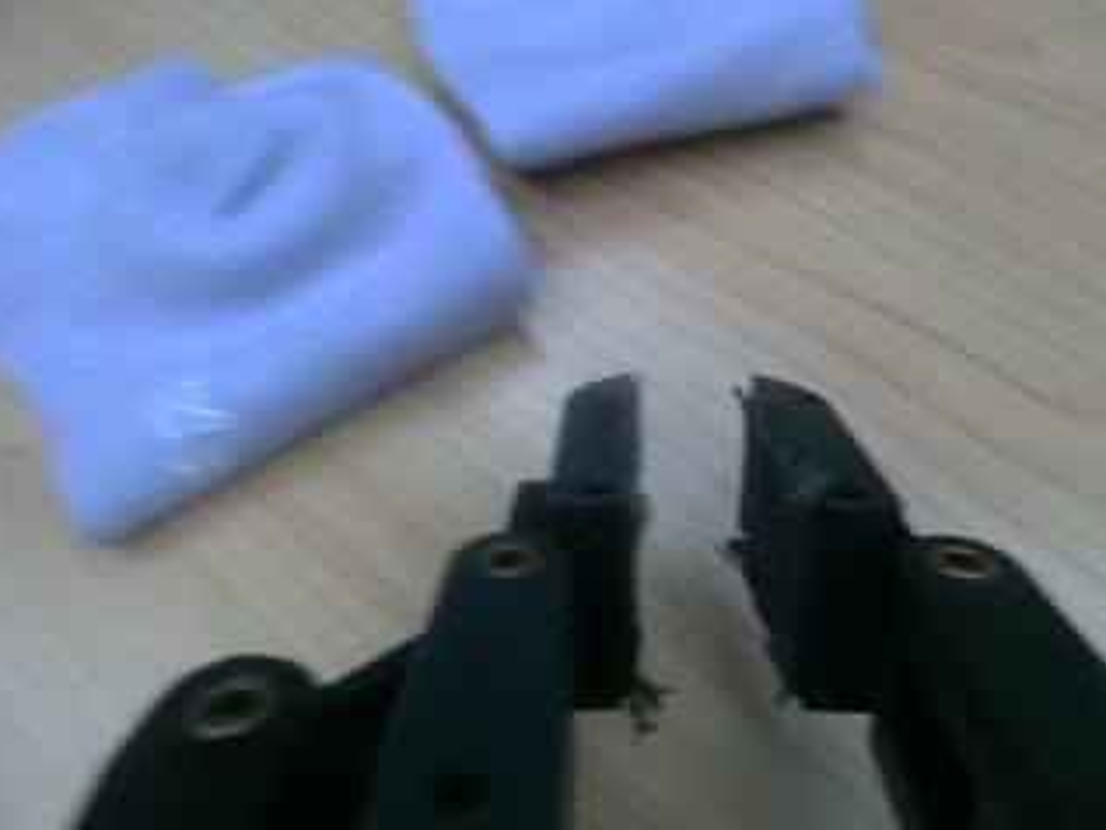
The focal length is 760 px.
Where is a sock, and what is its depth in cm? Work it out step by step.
Location: (204, 253)
Edge pixels: (0, 370), (445, 119)
Size in the image = sqrt((445 - 0)^2 + (370 - 119)^2) = 511 px
Physical size ≈ 9.4 cm
Distance = focal length * physical size / size in the image = 760 * 9.4 / 511 = 14.0 cm
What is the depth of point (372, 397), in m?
0.140
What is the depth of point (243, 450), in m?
0.129
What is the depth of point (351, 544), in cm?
12.7
